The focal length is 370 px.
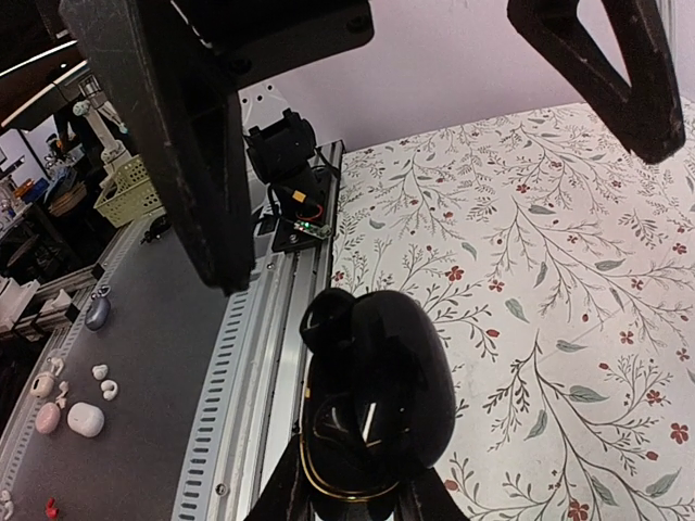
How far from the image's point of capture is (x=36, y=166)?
269.6 cm

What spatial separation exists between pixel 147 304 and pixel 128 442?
0.759 feet

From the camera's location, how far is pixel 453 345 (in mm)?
300

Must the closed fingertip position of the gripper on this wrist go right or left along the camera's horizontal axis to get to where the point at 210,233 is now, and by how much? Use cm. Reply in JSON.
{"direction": "left", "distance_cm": 2.5}

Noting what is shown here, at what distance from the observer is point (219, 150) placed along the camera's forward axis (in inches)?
3.28

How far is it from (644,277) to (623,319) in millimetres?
58

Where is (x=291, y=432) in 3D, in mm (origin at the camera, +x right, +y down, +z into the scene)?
(-47, 145, 284)

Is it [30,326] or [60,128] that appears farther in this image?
[60,128]

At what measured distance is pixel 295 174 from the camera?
48.4 centimetres

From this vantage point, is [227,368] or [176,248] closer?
[227,368]

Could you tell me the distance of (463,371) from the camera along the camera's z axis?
279 millimetres

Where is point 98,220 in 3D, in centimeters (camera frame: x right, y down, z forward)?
(-228.6, -34.3, 284.4)

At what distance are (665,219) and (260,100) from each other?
1.615ft

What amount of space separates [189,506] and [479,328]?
299 millimetres

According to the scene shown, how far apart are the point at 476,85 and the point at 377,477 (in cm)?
69.2

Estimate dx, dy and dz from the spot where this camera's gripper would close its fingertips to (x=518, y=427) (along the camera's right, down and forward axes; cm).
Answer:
(12.1, 6.9, 13.5)

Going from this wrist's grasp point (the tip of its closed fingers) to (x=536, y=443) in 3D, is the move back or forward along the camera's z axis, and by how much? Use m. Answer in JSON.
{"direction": "forward", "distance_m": 0.120}

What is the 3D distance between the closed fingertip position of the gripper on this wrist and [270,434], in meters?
0.23

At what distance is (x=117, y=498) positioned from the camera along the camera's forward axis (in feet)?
0.87

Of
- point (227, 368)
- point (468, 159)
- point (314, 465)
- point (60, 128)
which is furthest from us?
point (60, 128)

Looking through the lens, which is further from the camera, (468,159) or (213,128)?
(468,159)

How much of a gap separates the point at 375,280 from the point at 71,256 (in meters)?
3.35

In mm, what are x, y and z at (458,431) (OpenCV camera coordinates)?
(81, 127, 243)

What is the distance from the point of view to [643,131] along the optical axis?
0.06 metres

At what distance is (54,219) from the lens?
2509 millimetres

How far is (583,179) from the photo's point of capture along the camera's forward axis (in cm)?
39.6

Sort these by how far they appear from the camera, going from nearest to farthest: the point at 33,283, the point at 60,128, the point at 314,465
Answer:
the point at 314,465 → the point at 33,283 → the point at 60,128
